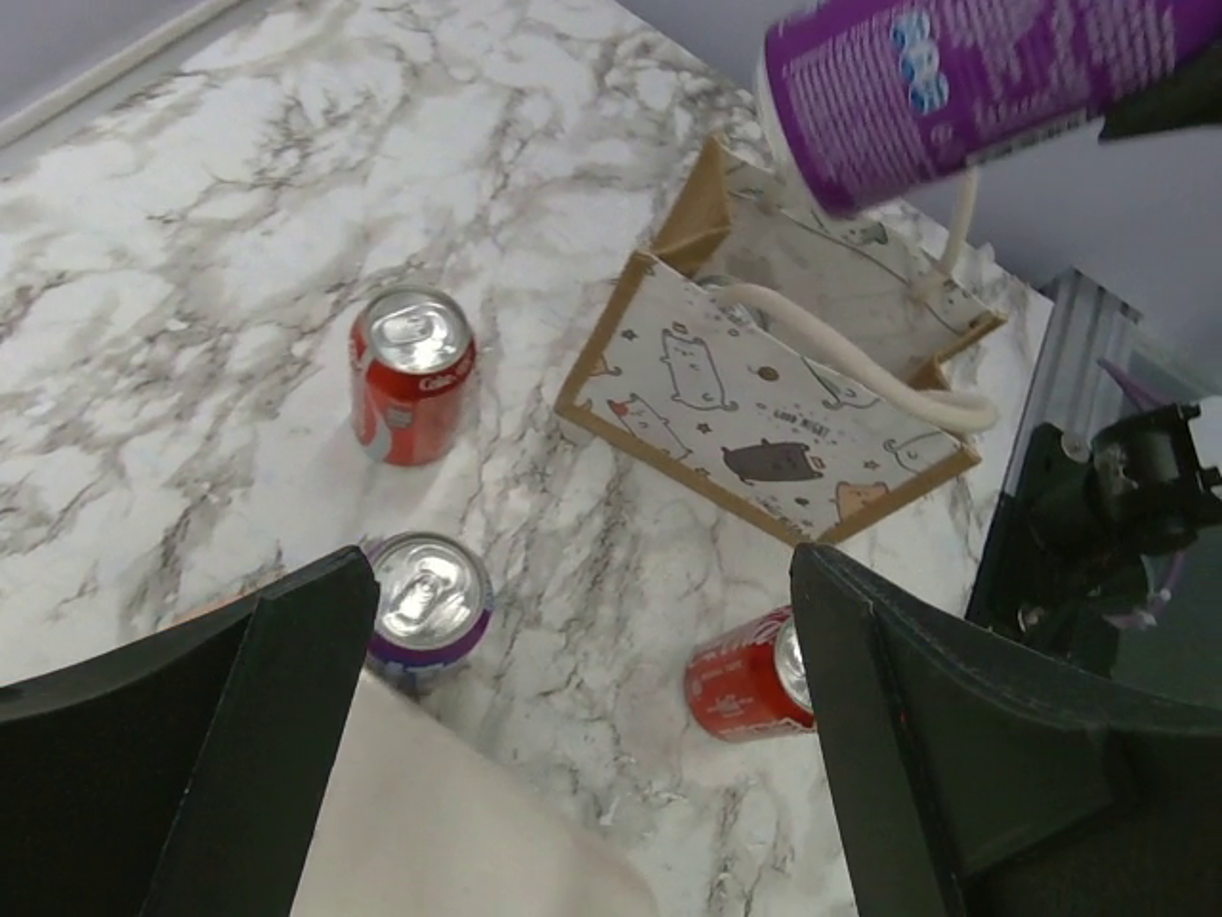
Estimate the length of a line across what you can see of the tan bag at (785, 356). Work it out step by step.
Real span ≈ 21.6 cm
Edges: (626, 268), (974, 461)
Apparent span = √((974 - 626)² + (461 - 268)²) = 398 px
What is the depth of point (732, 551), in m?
0.516
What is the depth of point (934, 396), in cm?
37.5
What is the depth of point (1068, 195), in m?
0.696
